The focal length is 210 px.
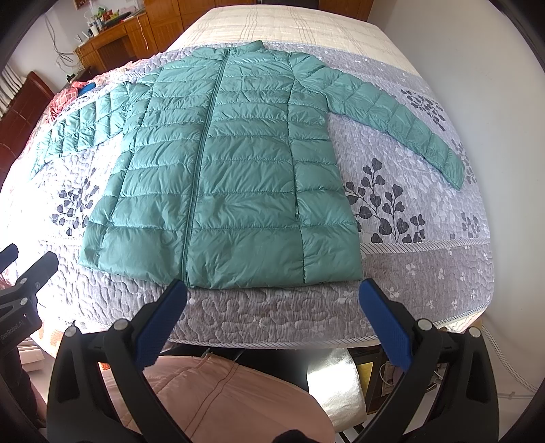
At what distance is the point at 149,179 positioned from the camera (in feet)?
0.97

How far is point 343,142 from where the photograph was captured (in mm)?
358

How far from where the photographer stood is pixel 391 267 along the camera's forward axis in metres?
0.29

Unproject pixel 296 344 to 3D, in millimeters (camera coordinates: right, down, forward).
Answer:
(32, 160, 255)

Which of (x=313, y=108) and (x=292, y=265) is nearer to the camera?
(x=292, y=265)

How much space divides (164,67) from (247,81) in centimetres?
25.7

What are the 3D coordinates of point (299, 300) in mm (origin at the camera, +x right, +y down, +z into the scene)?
(34, 99, 267)

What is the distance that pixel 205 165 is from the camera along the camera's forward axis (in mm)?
308

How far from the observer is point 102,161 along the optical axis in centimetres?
34.4

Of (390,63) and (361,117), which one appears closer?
(361,117)

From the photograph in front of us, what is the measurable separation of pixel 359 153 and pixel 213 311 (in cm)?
35.7

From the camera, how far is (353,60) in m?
0.48

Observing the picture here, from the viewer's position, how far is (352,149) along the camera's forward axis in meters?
0.35

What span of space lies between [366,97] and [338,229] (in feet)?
1.11

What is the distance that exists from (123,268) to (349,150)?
16.54 inches

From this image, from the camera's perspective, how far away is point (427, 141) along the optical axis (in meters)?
0.36

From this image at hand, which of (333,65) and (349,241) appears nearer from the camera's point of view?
(349,241)

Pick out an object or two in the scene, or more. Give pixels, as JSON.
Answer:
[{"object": "white wall", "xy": [494, 68]}]
